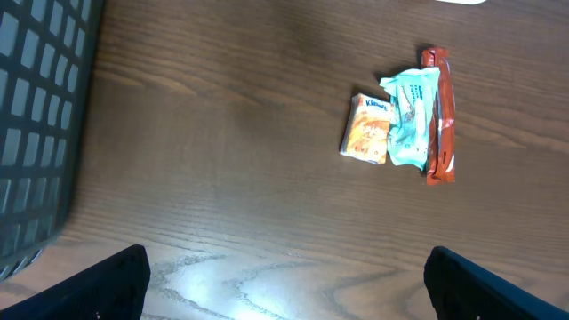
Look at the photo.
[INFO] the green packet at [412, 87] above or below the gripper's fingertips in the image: above
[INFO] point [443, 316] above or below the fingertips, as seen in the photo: below
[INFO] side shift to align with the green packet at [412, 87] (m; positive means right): +0.15
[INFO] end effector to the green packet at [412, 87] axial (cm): 27
